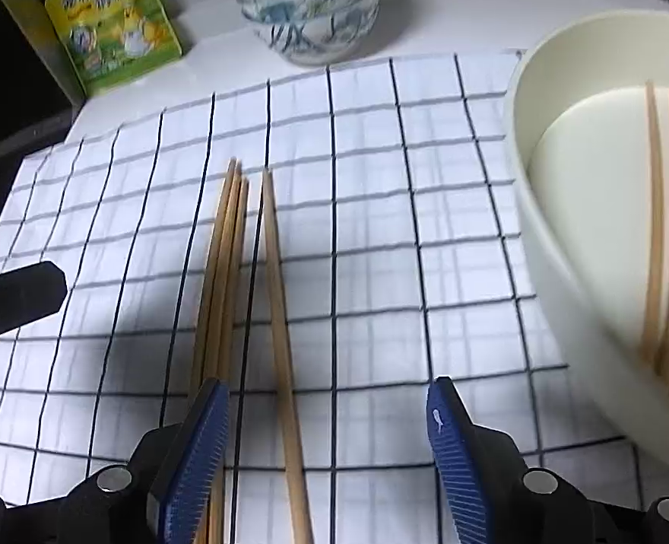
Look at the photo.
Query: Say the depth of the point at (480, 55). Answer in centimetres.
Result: The distance between the lens and the point at (480, 55) is 29.4 centimetres.
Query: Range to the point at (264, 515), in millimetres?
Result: In this image, the depth of the point at (264, 515) is roughly 190 millimetres.
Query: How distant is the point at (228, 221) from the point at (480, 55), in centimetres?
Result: Straight-line distance, the point at (480, 55) to the point at (228, 221): 20.9 centimetres.
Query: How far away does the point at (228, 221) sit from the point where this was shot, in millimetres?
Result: Measured from the camera, the point at (228, 221) is 279 millimetres away.
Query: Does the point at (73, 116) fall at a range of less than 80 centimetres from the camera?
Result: yes
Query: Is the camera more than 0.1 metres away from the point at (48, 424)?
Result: yes
